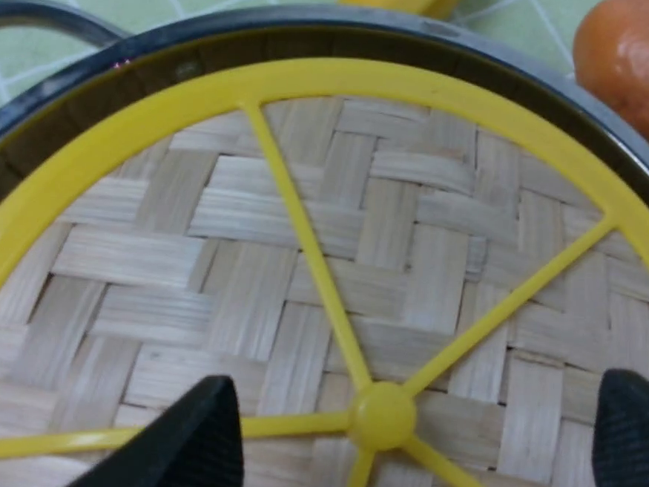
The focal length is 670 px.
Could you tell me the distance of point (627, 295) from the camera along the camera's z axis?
0.566 ft

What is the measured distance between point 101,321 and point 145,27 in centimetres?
18.3

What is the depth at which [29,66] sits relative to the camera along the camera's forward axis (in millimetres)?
299

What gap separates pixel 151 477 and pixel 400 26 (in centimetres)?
17.7

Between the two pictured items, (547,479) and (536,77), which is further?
(536,77)

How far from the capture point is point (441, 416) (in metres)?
0.151

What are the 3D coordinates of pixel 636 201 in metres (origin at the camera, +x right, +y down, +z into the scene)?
(0.091, -0.012, 0.189)

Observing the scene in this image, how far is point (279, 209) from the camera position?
17.3 centimetres

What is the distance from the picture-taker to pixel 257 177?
177 millimetres

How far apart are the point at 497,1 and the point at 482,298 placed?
0.194 meters

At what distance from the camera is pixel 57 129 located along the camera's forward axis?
0.691 ft

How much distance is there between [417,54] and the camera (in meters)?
0.227

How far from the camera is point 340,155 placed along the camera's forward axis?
0.182m

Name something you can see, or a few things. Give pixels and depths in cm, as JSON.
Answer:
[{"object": "yellow knob", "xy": [383, 416], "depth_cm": 14.0}, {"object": "lid", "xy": [383, 264], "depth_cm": 16.7}]

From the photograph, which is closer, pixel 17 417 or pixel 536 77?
pixel 17 417

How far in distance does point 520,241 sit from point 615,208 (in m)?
0.035

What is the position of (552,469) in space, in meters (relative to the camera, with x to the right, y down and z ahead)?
(0.051, 0.051, 0.148)
